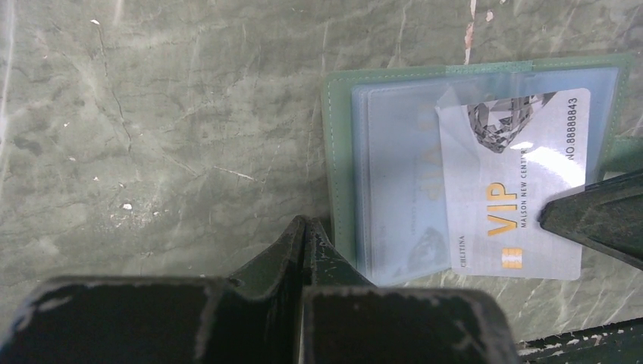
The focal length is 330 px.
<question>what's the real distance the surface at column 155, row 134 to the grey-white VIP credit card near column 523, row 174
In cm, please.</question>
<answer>15.1 cm</answer>
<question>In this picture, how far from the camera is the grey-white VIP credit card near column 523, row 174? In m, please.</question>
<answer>0.137 m</answer>
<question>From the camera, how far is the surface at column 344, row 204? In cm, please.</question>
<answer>15.2 cm</answer>
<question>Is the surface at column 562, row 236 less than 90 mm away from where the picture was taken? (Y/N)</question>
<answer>N</answer>
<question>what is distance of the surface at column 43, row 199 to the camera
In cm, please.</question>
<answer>12.4 cm</answer>
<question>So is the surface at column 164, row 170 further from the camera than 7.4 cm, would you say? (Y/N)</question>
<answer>Y</answer>
